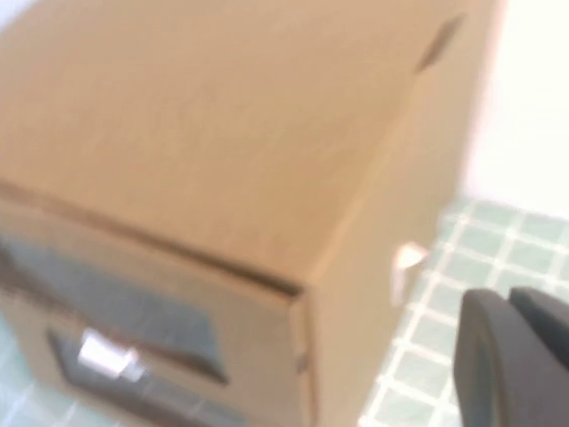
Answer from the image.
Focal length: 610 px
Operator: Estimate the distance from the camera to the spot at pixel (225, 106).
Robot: 14.1 in.
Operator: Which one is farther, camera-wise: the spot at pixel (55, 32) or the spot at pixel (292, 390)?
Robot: The spot at pixel (55, 32).
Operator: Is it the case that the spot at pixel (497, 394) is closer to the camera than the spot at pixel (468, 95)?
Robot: Yep.
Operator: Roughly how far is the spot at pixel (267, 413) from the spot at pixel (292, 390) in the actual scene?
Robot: 1.8 in.
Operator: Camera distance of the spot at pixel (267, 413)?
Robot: 14.3 in.
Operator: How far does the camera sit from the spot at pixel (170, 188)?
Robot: 12.5 in.
